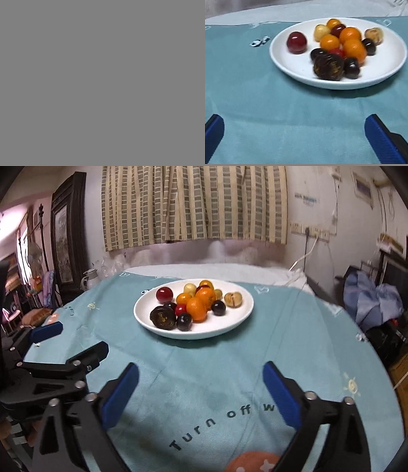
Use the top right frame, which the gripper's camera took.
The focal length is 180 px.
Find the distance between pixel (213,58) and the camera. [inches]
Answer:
Depth: 14.0 in.
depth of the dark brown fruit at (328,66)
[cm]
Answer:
Its depth is about 24.0 cm.
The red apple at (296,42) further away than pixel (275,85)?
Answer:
yes
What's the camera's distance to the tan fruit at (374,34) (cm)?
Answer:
That's 32.9 cm.
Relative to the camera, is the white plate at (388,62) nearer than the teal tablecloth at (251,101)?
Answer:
no
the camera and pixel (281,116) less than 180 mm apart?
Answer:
no
